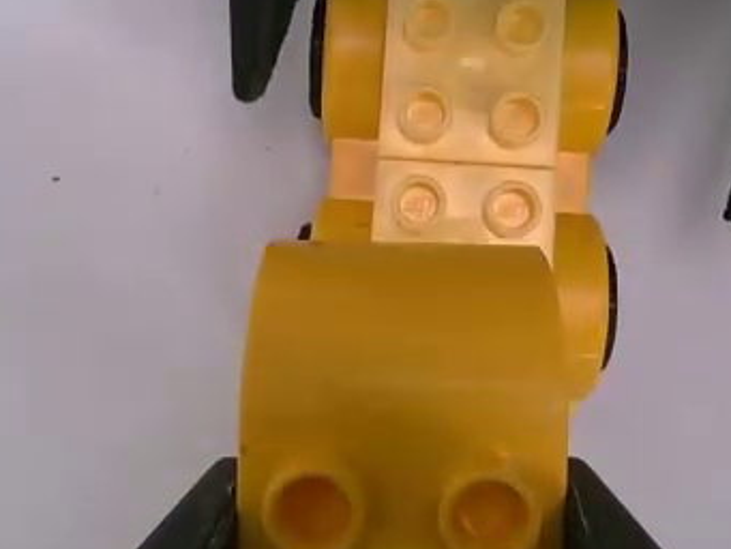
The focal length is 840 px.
- What depth does the camera see point (x=61, y=305) at? [millimeters]
= 187
- What depth does the camera see point (x=123, y=20) at? [millimeters]
= 187
- What depth does the camera see point (x=560, y=447) at? [millimeters]
= 83
- What depth does the camera see point (x=151, y=236) at? [millimeters]
= 186
- What depth does the camera see point (x=157, y=20) at? [millimeters]
= 187
